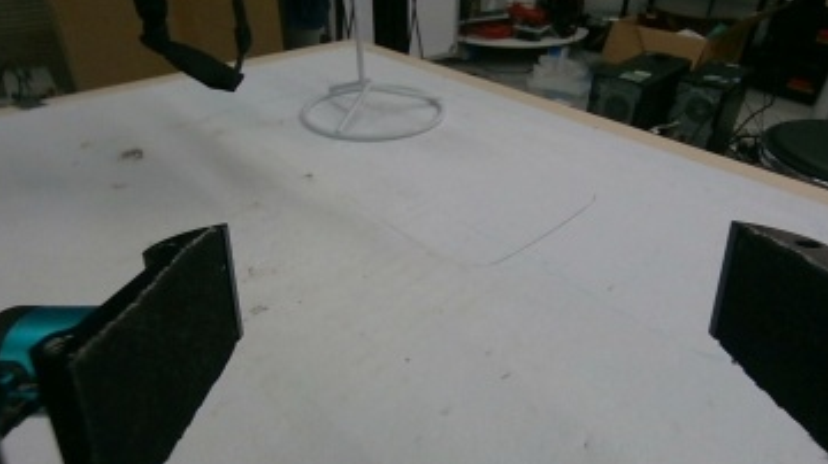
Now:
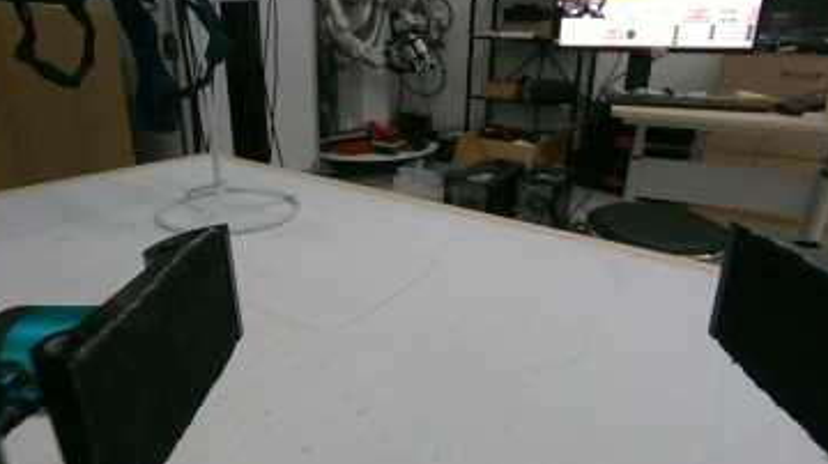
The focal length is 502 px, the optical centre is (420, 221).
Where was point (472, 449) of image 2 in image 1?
[631, 446]
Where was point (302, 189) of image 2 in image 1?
[446, 91]
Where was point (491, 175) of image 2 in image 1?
[648, 73]
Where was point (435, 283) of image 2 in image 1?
[593, 225]
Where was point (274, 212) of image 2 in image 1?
[417, 117]
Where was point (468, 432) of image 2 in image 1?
[626, 425]
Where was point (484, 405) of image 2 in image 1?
[646, 393]
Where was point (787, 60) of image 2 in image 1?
out of view
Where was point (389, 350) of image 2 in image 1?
[538, 303]
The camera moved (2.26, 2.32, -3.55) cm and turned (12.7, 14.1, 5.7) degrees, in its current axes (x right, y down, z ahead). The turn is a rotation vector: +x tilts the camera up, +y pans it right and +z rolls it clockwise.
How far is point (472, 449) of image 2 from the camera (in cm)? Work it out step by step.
In image 1: (631, 446)
Lens distortion: small
Without the rotation = (631, 446) rotated by (-12.7, -14.1, -5.7) degrees = (541, 553)
Shift in y = 553 − 449 = 104 px
Pixels from centre = 553 − 221 = 332 px
Depth = (focal length × move down − pixels from centre × move ahead) / shift = (502 × 2.32 − 332 × (-3.55)) / 104 = (1164.64 − (-1178.6)) / 104 = 2343.24 / 104 = 22.5 cm
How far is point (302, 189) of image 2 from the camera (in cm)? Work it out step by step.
In image 1: (446, 91)
Lens distortion: small
Without the rotation = (446, 91) rotated by (-12.7, -14.1, -5.7) degrees = (315, 208)
Shift in y = 208 − 189 = 19 px
Pixels from centre = 208 − 221 = -13 px
Depth = (focal length × move down − pixels from centre × move ahead) / shift = (502 × 2.32 − (-13) × (-3.55)) / 19 = (1164.64 − 46.15) / 19 = 1118.49 / 19 = 58.9 cm
